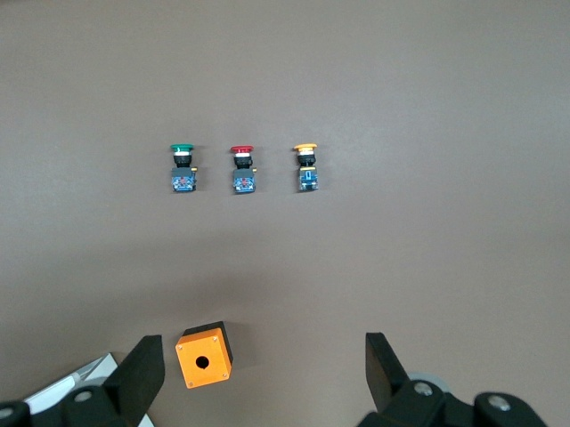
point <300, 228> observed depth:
24.0 in.
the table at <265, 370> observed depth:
24.9 in.
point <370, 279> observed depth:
24.5 in.
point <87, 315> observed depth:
24.1 in.
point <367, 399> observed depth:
25.4 in.
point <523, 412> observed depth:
3.6 in.
